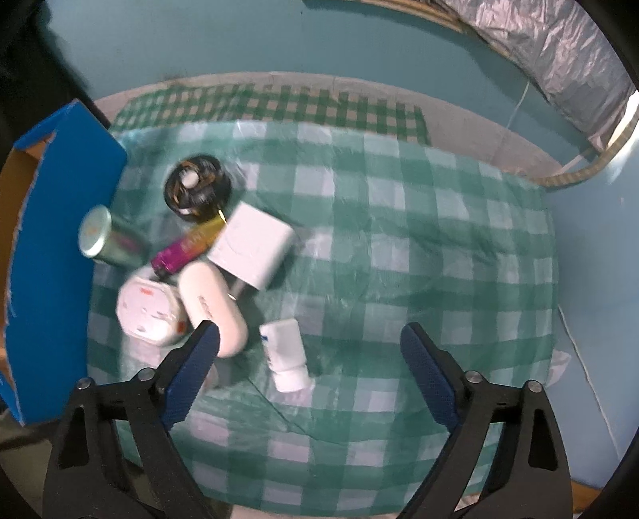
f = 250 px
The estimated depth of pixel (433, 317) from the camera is 184 millimetres.
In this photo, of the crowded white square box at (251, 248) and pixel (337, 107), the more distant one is pixel (337, 107).
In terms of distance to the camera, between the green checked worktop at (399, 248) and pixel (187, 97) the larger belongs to pixel (187, 97).
